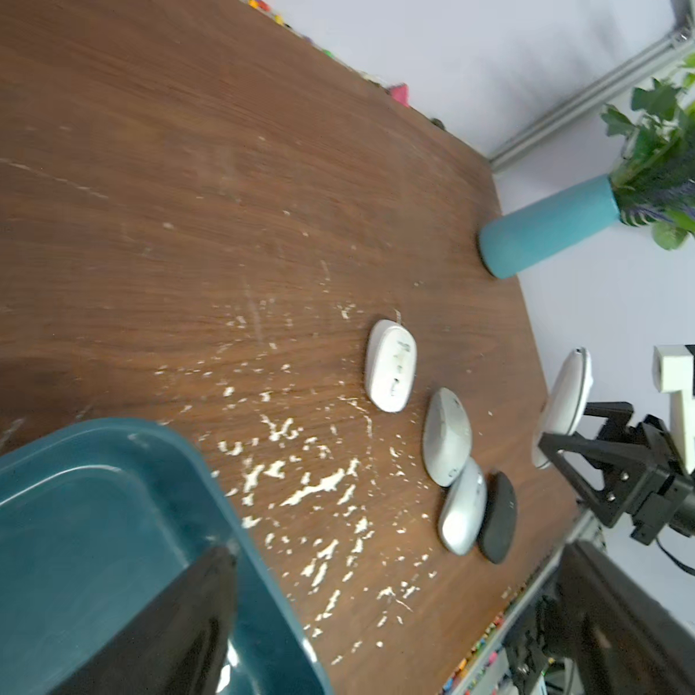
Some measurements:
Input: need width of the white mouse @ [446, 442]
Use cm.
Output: 5.9 centimeters
